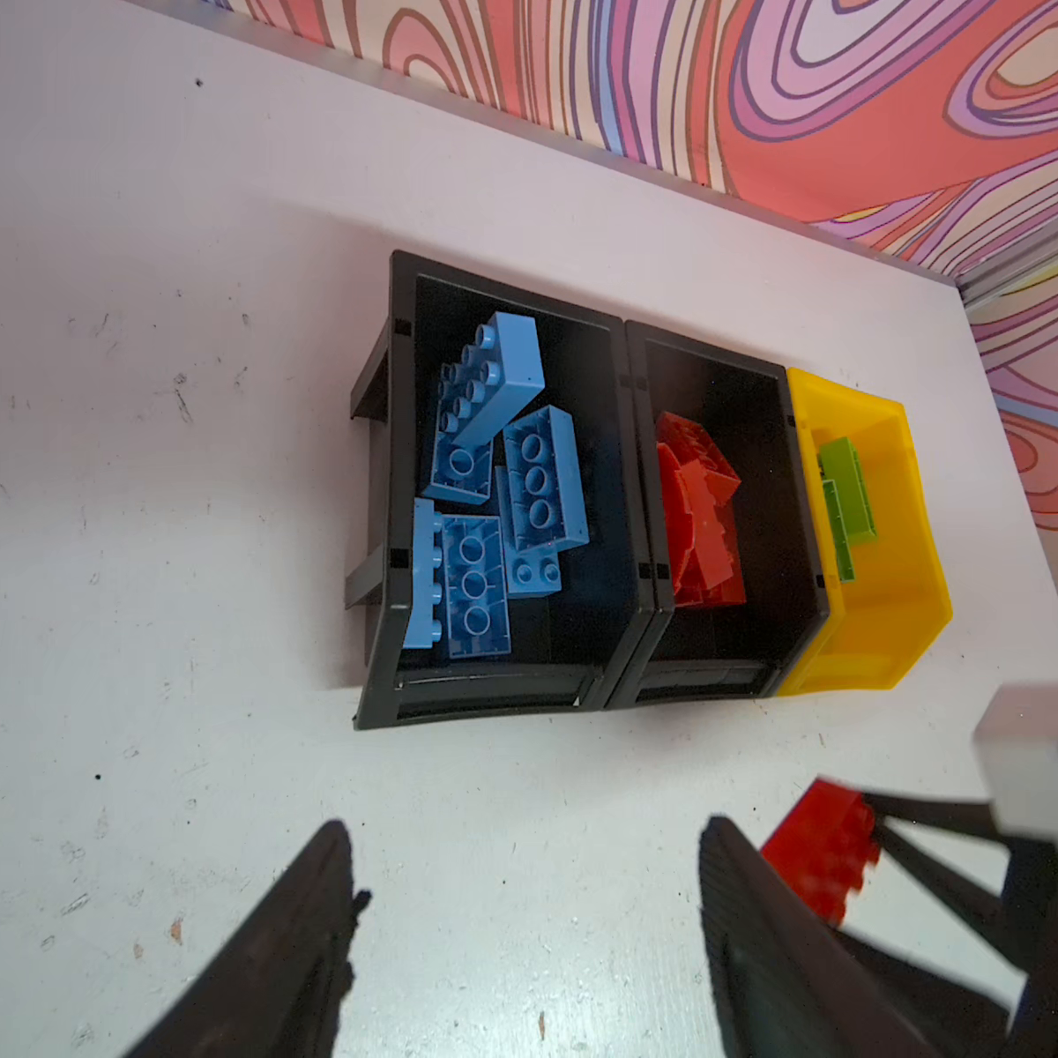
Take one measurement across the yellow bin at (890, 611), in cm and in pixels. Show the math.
True span ~ 17.9 cm
Edge pixels: (863, 688), (872, 396)
Span in pixels = sqrt((872 - 863)**2 + (688 - 396)**2) = 292 px
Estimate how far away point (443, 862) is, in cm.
26.9
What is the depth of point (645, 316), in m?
0.428
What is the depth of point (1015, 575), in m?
0.580
